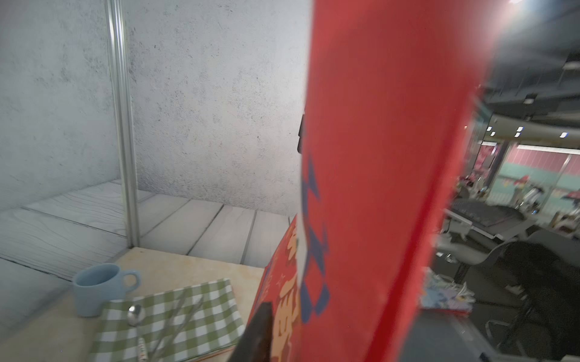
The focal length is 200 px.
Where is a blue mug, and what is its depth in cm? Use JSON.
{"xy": [94, 288], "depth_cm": 48.9}
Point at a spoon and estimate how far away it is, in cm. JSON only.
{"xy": [135, 314], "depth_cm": 50.7}
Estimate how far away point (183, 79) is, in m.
0.636
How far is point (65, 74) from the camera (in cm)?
50.2
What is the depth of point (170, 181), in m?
0.737
